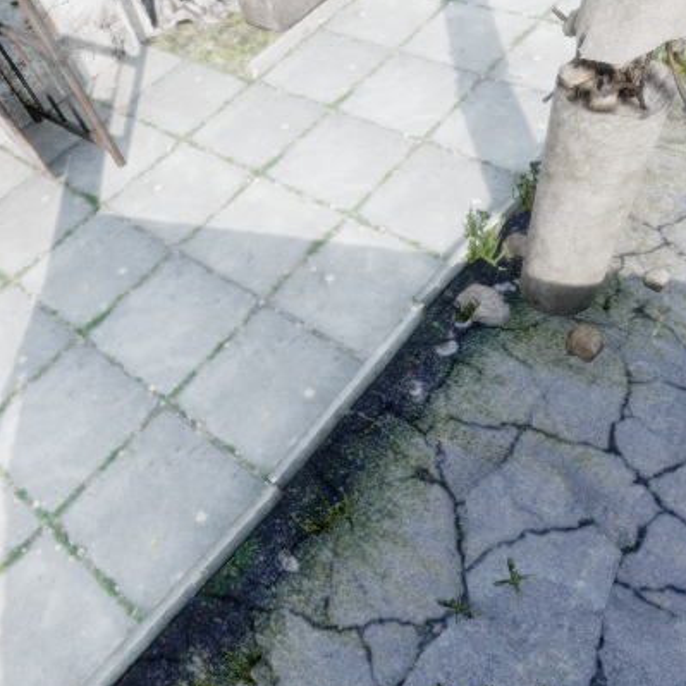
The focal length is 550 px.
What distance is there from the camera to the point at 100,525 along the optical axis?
3.26 metres

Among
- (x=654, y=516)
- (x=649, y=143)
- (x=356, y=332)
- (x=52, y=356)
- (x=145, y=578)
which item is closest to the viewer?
(x=649, y=143)

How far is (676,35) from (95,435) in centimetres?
373

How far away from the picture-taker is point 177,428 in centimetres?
355

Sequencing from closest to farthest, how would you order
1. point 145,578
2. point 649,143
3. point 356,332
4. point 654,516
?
point 649,143
point 654,516
point 145,578
point 356,332

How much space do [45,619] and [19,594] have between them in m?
0.25

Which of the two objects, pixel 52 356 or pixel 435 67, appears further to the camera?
pixel 435 67

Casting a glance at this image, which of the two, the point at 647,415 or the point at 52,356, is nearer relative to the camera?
the point at 647,415

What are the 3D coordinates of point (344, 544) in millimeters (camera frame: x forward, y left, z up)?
(2976, -10, -1118)

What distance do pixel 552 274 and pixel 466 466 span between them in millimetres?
1259

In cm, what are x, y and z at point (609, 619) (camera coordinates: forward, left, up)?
(258, -129, -134)

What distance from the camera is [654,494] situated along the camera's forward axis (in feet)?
9.44

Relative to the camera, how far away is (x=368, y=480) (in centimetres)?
316

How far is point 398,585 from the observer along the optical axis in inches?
111

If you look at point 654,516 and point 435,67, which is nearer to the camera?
point 654,516

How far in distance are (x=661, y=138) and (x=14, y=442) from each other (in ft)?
17.1

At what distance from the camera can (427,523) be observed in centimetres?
297

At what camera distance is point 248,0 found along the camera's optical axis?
6.05m

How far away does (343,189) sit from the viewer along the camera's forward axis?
458 cm

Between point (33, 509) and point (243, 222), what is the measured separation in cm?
258

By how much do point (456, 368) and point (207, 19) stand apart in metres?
5.37

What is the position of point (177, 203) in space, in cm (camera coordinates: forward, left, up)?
(481, 142, 118)

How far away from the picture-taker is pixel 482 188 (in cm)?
434
